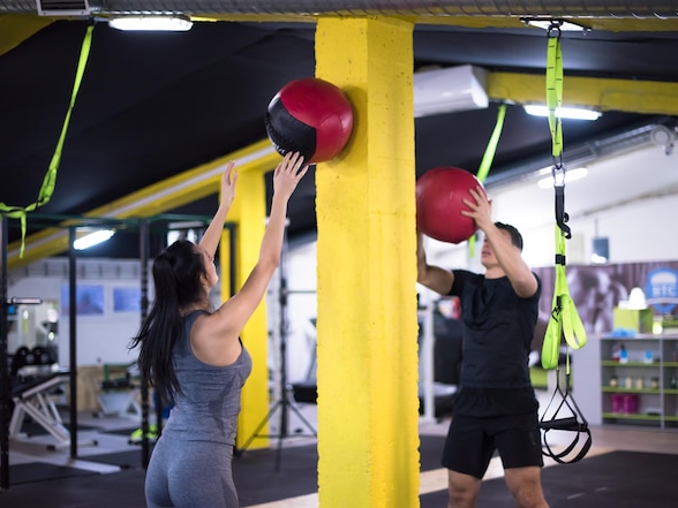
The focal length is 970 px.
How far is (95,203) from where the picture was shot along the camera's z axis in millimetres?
10714

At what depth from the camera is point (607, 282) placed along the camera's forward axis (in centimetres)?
1484

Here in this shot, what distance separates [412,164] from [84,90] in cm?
385

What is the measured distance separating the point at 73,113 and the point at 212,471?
5768mm

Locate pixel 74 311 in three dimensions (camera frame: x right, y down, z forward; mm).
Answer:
(-2221, 484, 8128)

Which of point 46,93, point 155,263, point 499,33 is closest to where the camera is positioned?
point 155,263

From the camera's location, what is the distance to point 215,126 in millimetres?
8759

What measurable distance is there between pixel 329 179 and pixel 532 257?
12990 mm

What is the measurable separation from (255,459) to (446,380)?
4292mm

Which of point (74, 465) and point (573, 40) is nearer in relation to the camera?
point (573, 40)

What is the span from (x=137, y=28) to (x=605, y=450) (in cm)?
556

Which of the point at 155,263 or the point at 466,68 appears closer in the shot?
the point at 155,263

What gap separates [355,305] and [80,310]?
10434mm

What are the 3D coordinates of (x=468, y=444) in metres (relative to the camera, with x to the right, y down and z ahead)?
(0.52, 0.76, 3.89)

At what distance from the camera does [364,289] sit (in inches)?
163

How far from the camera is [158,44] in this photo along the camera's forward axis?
259 inches

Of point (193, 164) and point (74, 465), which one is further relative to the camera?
point (193, 164)

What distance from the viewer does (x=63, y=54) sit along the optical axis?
649cm

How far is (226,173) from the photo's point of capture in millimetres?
3313

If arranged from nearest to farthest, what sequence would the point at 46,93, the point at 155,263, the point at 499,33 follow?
the point at 155,263 → the point at 499,33 → the point at 46,93

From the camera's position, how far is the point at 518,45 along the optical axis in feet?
21.0

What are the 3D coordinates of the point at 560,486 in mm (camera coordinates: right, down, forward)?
(1522, 1597, 6635)

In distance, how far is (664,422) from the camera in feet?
33.5
